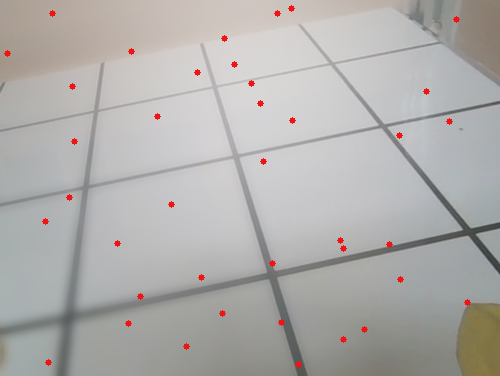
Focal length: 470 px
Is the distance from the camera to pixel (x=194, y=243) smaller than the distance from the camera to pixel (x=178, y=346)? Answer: no
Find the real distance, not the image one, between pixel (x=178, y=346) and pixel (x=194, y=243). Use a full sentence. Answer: From pixel (x=178, y=346) to pixel (x=194, y=243) it is 6 centimeters.
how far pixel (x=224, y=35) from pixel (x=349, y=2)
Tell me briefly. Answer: Straight-line distance, pixel (x=224, y=35) to pixel (x=349, y=2): 14 centimeters.
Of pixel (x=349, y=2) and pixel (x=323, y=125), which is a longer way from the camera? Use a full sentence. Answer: Between pixel (x=349, y=2) and pixel (x=323, y=125), the more distant from the lens is pixel (x=349, y=2).
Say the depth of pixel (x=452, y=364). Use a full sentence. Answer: The range from the camera to pixel (x=452, y=364) is 19 centimeters.
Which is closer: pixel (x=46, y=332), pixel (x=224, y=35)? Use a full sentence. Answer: Measured from the camera, the closer of pixel (x=46, y=332) and pixel (x=224, y=35) is pixel (x=46, y=332).
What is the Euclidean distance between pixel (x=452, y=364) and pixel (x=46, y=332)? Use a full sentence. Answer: Pixel (x=452, y=364) and pixel (x=46, y=332) are 18 centimeters apart.
